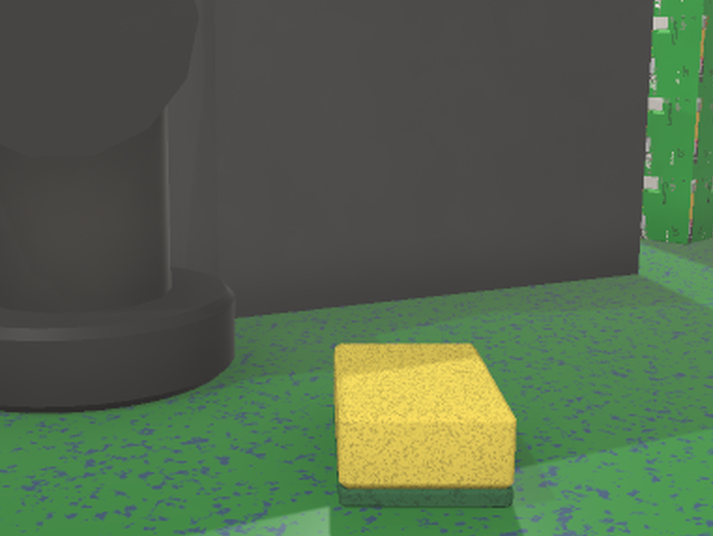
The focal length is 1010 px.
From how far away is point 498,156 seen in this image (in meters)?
0.621

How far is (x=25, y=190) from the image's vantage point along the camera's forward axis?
413mm

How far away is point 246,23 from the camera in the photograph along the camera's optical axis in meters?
0.531

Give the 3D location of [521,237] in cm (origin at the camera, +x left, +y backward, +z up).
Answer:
(-10.3, -64.0, 2.0)

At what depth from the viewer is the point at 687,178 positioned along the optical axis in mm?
799

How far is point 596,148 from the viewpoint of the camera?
656mm

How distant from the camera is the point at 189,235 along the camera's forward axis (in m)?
0.587

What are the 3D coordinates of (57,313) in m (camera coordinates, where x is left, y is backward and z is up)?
(0.125, -0.420, -0.019)

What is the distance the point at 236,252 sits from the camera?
552 millimetres

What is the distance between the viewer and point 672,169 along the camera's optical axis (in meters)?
0.806

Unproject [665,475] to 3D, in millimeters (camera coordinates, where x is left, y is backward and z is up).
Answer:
(-106, -353, -71)

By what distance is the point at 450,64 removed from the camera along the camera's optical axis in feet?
1.948

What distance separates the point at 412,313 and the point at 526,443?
0.656 ft
